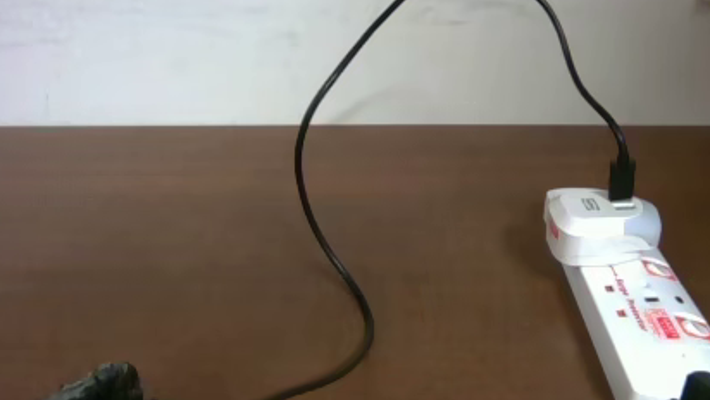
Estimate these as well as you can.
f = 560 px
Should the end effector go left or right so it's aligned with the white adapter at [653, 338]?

For the white adapter at [653, 338], it's right.

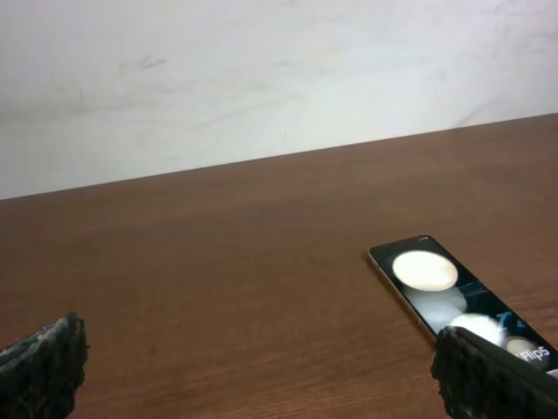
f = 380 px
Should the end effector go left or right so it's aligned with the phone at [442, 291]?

For the phone at [442, 291], it's right.

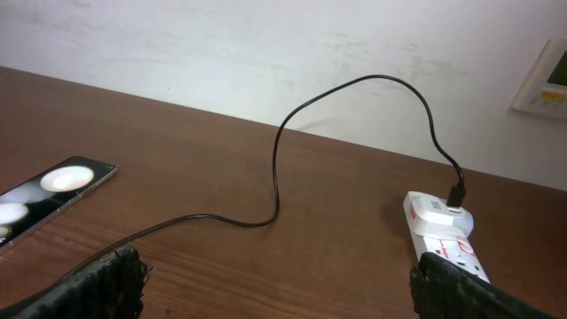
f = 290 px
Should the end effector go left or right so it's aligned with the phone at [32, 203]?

For the phone at [32, 203], it's left.

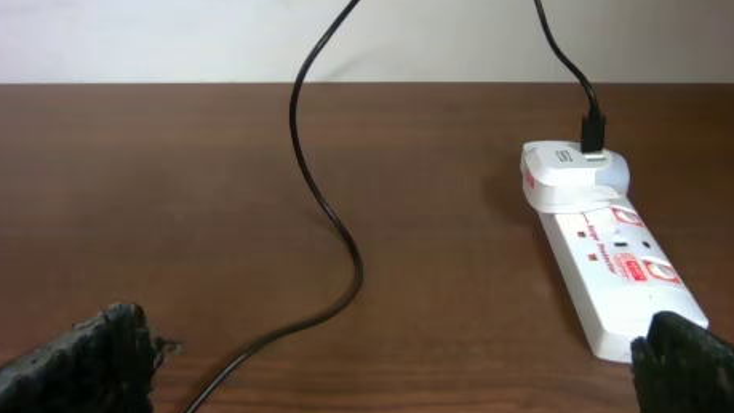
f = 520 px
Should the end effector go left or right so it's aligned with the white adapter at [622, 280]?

For the white adapter at [622, 280], it's right.

